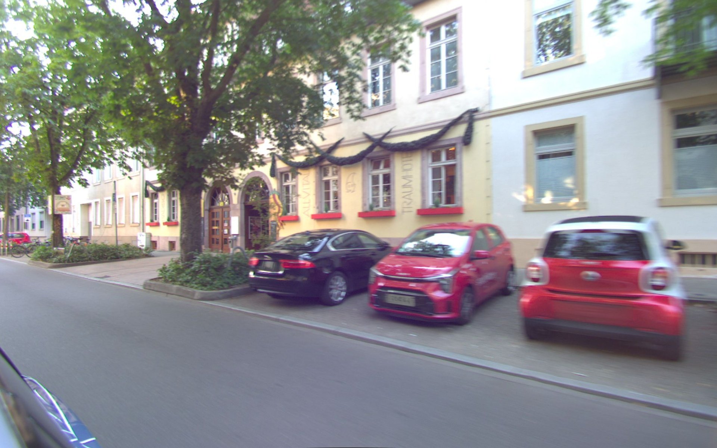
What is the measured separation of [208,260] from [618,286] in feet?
25.9

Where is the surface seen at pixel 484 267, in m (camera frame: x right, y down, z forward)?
(2.15, 0.71, 6.09)

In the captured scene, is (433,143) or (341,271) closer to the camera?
(341,271)

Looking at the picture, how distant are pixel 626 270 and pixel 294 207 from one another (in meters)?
13.8

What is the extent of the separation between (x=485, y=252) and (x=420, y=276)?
1.29m

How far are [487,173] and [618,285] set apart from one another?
7049 millimetres

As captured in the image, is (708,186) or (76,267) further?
(76,267)

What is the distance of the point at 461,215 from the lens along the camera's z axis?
36.7 feet

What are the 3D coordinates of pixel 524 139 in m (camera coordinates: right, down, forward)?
(4.65, -2.20, 10.13)

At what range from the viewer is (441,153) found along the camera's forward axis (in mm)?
12505

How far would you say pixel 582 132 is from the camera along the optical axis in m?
9.26

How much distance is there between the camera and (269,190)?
19.9m

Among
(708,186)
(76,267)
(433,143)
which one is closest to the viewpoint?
(708,186)

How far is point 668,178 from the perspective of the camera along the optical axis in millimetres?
8240

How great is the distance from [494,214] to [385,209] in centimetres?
386

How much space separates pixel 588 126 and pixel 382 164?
628 cm

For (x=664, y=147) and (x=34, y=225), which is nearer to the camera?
(x=664, y=147)

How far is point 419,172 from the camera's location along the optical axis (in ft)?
39.6

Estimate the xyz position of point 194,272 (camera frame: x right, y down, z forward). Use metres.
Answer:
(-3.80, 1.17, 8.95)

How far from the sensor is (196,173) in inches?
357

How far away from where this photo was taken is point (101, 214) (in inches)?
1185

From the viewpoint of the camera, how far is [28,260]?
66.9 ft

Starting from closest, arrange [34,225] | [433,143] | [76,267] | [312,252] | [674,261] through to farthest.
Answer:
[674,261] → [312,252] → [433,143] → [76,267] → [34,225]
